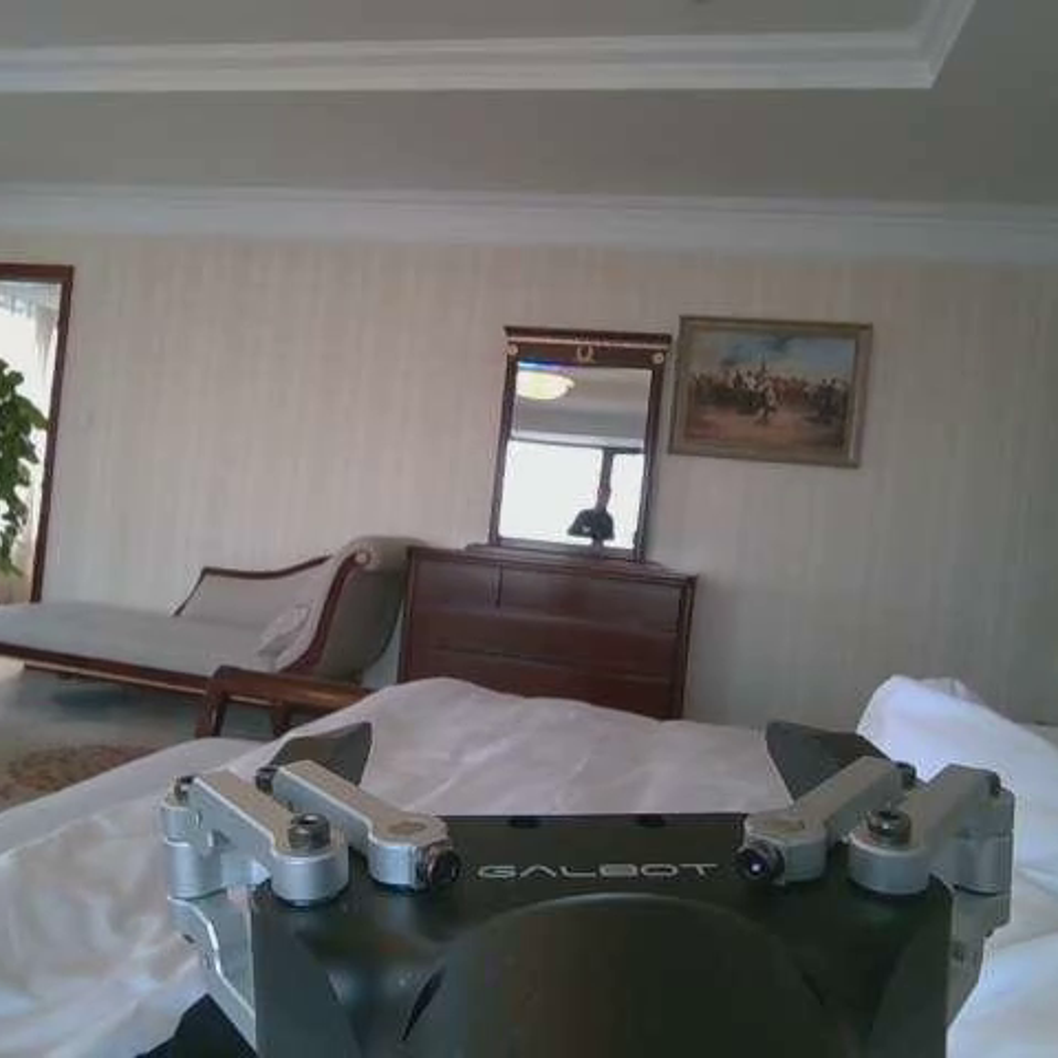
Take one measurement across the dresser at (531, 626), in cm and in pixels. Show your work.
Real size ~ 111.4 cm
Opposite edges: (404, 613), (686, 644)
Size in pixels = sqrt((686 - 404)**2 + (644 - 613)**2) = 284 px
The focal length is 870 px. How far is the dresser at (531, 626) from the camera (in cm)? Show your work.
Depth = focal length * real size / size in pixels = 870 * 111.4 / 284 = 341.3 cm
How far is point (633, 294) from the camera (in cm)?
378.8
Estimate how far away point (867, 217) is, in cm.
359.5
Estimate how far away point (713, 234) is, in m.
3.719
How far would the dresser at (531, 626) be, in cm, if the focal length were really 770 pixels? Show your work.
Depth = focal length * real size / size in pixels = 770 * 111.4 / 284 = 302.0 cm
